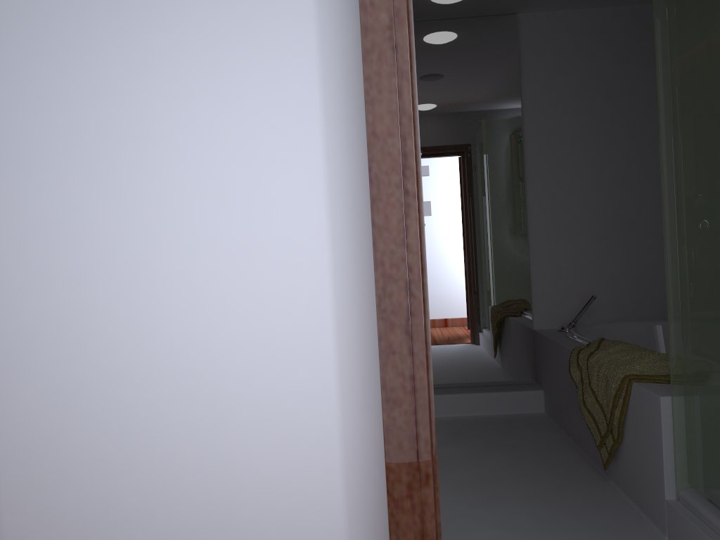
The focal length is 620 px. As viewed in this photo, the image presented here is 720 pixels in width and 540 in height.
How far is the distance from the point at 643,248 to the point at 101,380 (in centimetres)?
334

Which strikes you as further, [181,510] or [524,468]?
[524,468]

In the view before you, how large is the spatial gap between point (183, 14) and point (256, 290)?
513 millimetres

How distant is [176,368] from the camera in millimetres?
1139

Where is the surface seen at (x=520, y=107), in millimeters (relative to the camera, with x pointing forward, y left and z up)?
(3676, -947, 955)

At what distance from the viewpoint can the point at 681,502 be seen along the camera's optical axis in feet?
6.32

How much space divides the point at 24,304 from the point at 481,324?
2.91 m

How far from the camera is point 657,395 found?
6.49ft

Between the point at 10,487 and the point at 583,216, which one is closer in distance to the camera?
the point at 10,487

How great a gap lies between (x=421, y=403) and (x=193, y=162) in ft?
1.93

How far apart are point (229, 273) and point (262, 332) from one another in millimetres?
124

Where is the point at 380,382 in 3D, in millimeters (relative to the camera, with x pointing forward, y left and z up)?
(1120, -36, -202)

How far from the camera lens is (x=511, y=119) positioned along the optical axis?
145 inches

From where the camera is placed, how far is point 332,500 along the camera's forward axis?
1.13 metres

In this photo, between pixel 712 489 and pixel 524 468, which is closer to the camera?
pixel 712 489

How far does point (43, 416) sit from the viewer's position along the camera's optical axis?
1154 mm

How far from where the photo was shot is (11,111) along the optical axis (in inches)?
45.1

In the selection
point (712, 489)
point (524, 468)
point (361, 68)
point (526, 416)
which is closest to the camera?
point (361, 68)

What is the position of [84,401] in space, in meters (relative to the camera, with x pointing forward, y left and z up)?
(1.15, 0.51, -0.24)

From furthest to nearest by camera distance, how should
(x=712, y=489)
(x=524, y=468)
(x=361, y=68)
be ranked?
1. (x=524, y=468)
2. (x=712, y=489)
3. (x=361, y=68)

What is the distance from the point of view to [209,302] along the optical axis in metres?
1.13

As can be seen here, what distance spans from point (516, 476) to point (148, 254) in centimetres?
198

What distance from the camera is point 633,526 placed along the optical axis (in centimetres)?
207
